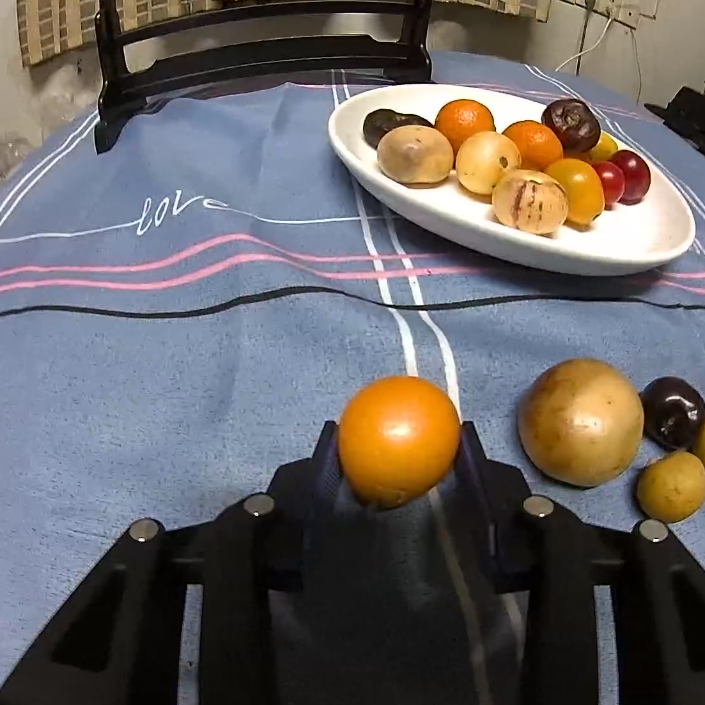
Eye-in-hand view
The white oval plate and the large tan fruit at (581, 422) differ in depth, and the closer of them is the large tan fruit.
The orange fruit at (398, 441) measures 36 mm across.
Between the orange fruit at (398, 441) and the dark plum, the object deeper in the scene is the dark plum.
